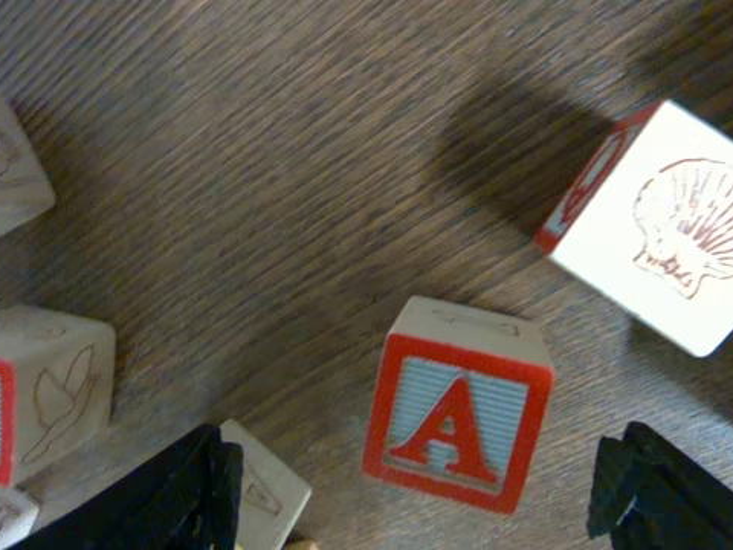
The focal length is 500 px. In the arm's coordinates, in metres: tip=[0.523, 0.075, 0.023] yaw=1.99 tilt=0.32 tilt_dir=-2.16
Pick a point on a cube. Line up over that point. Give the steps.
Cube: pixel (9, 368)
Where the gripper would land: (412, 395)
Gap right in the picture ≈ -0.082 m
Gap up in the picture ≈ 0.012 m
Picture right, in the arm's axes = (cos(yaw), sin(yaw)) = (cos(1.99), sin(1.99)) = (-0.407, 0.913)
Picture up, in the arm's axes = (-sin(yaw), cos(yaw)) = (-0.913, -0.407)
Move = gap right × picture right + gap up × picture up = -0.082 × (-0.407, 0.913) + 0.012 × (-0.913, -0.407) = (0.022, -0.080) m
New position = tip + move = (0.523, 0.075) + (0.022, -0.080) = (0.545, -0.005) m
Length of the move = √(0.022² + (-0.080)²) = 0.083 m
Lined up before moving (within 0.02 m)? 0.083 ≥ 0.02, so no
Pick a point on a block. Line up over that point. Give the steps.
Block: pixel (681, 223)
Where the gripper would land: (412, 395)
Gap right in the picture ≈ 0.047 m
Gap up in the picture ≈ 0.046 m
Picture right, in the arm's axes = (cos(yaw), sin(yaw)) = (cos(1.99), sin(1.99)) = (-0.407, 0.913)
Picture up, in the arm's axes = (-sin(yaw), cos(yaw)) = (-0.913, -0.407)
Move = gap right × picture right + gap up × picture up = 0.047 × (-0.407, 0.913) + 0.046 × (-0.913, -0.407) = (-0.061, 0.024) m
New position = tip + move = (0.523, 0.075) + (-0.061, 0.024) = (0.462, 0.099) m
Length of the move = √((-0.061)² + 0.024²) = 0.066 m
Lined up before moving (within 0.02 m)? 0.066 ≥ 0.02, so no
